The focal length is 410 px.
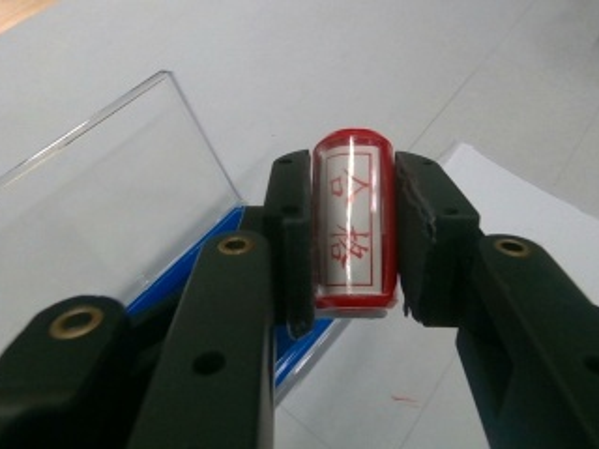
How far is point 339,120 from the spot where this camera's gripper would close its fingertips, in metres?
0.189

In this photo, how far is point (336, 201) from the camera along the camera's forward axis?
10.4 cm

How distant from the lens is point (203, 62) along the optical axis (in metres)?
0.306

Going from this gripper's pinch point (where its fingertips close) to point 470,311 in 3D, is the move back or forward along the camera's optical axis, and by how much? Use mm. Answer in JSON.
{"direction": "back", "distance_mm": 28}

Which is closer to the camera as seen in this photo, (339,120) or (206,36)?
(339,120)

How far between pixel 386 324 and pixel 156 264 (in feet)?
0.436

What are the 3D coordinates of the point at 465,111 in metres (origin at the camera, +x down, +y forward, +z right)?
(-0.082, 0.288, 0.121)

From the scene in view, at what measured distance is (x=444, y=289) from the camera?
0.086 metres

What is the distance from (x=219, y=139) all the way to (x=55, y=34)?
0.164 m

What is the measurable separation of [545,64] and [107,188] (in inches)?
13.25

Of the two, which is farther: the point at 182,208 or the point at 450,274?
the point at 182,208

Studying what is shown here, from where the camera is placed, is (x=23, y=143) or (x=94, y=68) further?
(x=94, y=68)

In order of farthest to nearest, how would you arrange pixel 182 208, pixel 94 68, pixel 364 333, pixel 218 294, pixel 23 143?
pixel 94 68, pixel 23 143, pixel 182 208, pixel 364 333, pixel 218 294

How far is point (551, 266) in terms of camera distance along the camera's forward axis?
0.071 meters

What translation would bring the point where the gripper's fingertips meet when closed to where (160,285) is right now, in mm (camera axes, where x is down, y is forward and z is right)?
(35, 103, -82)

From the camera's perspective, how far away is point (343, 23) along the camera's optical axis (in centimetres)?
32.8

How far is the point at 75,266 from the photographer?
23.4 centimetres

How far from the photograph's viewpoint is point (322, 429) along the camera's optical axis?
0.196 metres

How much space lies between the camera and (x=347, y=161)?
10.6 centimetres

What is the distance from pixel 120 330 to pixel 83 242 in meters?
0.203

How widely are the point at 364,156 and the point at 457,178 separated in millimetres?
178

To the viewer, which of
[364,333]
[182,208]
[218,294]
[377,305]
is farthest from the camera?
[182,208]

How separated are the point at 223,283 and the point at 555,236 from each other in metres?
0.243

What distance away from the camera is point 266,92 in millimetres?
294

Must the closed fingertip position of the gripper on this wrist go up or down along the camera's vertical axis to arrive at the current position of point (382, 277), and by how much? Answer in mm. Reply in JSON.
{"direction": "down", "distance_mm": 18}

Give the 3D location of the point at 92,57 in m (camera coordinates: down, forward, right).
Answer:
(-0.124, 0.307, -0.152)

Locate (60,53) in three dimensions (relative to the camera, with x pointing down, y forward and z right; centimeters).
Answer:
(-12.6, 30.9, -17.5)
